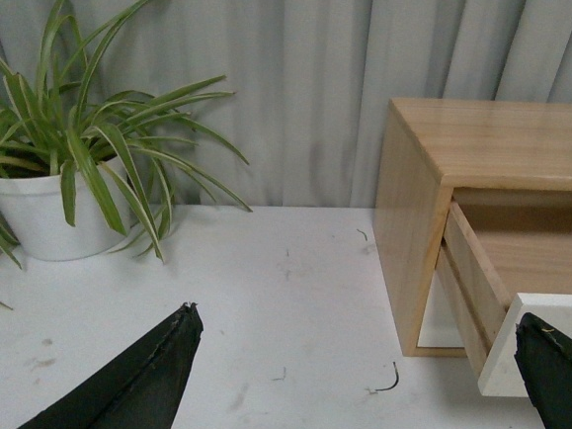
- Which side of the fingers is the potted spider plant @ (69, 180) on, and how far over, in cm? Format: JSON Positive means right.
- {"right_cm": -26.5}
- how far till the fingertips are even with the potted spider plant @ (69, 180)
I need it in cm. Format: JSON
- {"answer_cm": 30.0}
